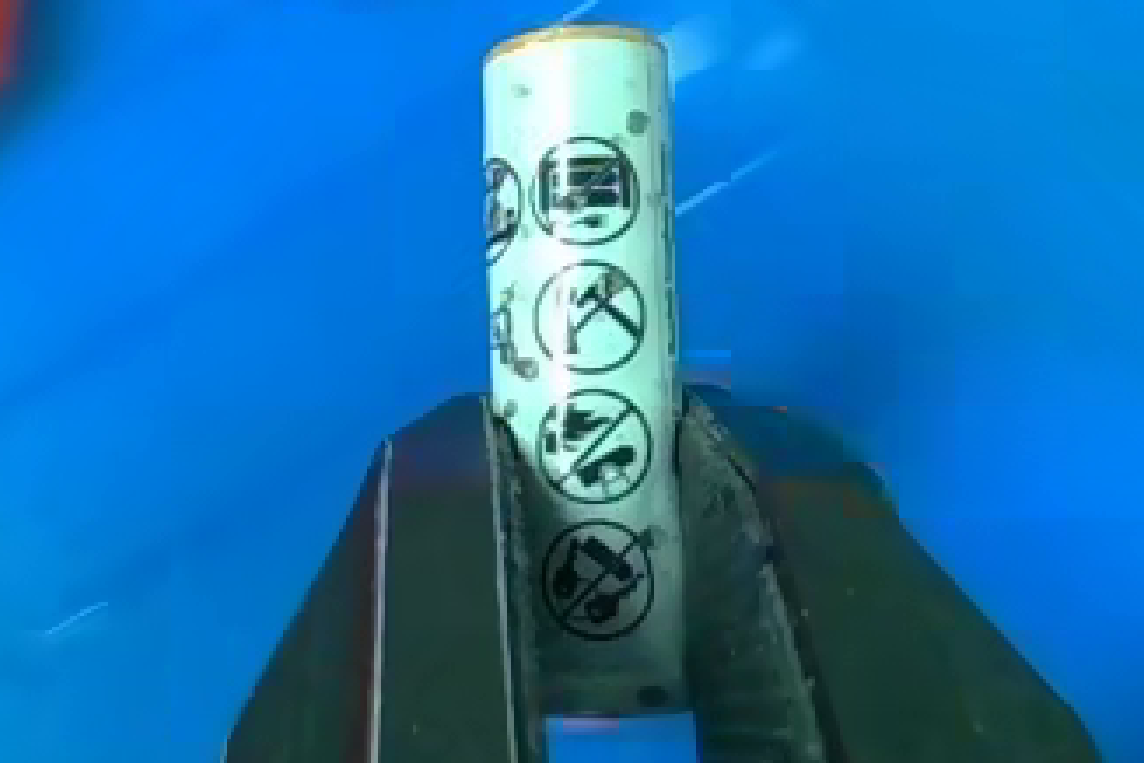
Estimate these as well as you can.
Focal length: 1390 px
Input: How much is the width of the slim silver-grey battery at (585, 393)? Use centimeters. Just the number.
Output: 1.2
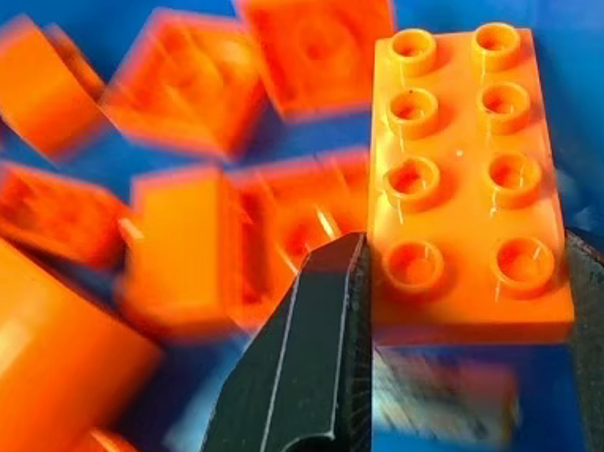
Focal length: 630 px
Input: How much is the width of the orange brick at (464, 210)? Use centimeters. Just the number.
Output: 2.9
